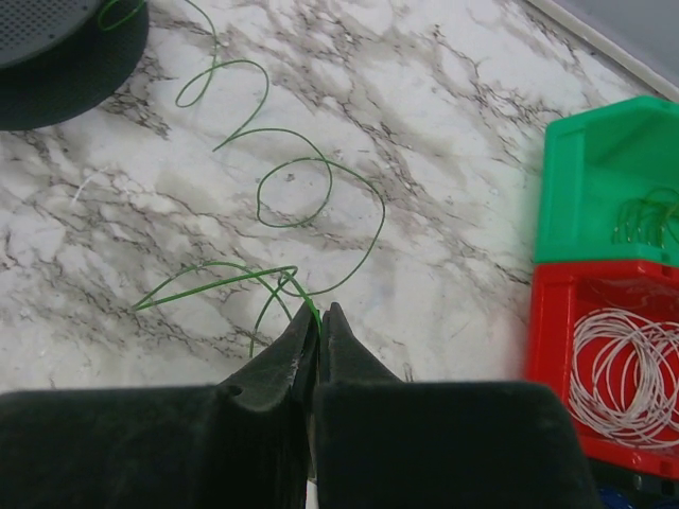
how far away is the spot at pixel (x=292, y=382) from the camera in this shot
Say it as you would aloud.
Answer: Eight centimetres
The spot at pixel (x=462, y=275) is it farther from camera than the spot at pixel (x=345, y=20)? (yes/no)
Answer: No
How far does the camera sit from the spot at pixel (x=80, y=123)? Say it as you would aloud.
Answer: Thirty-three centimetres
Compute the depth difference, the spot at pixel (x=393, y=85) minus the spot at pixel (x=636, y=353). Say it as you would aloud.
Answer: Five centimetres
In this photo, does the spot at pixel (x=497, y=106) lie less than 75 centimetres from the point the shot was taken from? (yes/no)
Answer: Yes
